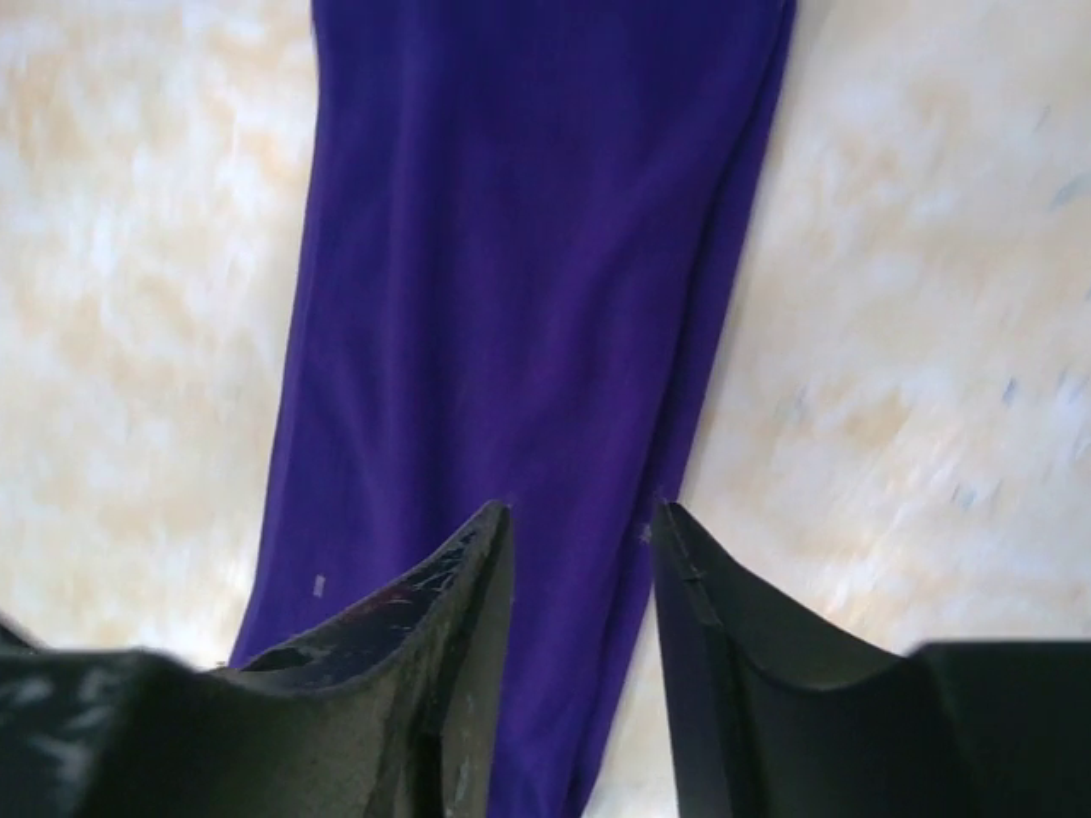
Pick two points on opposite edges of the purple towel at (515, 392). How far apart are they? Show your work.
True size ~ 14.6 cm
Opposite edges: (286, 365), (698, 415)
Size in pixels = sqrt((698 - 286)**2 + (415 - 365)**2) = 415 px
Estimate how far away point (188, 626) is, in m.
0.301
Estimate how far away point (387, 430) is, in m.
0.237
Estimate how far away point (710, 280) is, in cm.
22.3
